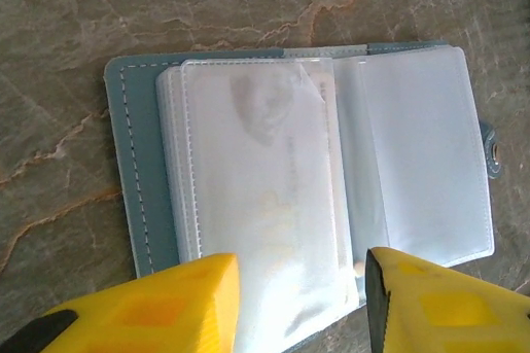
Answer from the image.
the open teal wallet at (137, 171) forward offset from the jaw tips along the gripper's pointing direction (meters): 0.02
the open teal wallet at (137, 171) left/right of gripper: left
